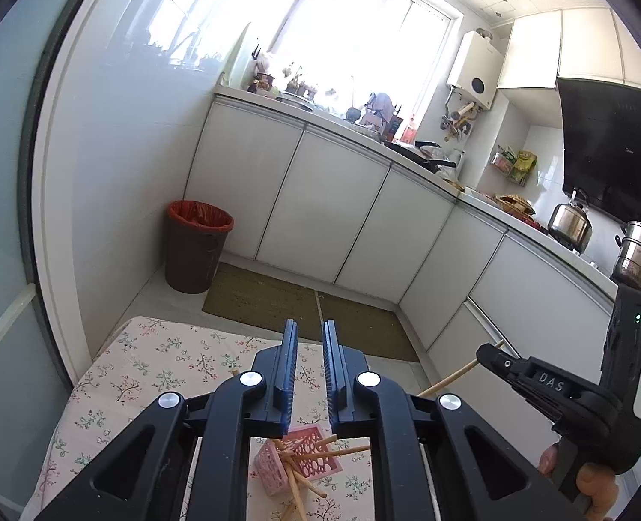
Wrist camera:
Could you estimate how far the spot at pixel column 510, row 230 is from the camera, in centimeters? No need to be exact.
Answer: 82
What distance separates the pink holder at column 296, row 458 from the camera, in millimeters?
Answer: 272
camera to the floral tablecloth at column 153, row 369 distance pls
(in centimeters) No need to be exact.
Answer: 36
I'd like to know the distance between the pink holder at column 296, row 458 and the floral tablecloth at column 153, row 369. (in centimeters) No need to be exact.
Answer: 28
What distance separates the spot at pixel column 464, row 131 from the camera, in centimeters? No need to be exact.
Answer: 151
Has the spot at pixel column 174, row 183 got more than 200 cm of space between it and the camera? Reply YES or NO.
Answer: NO
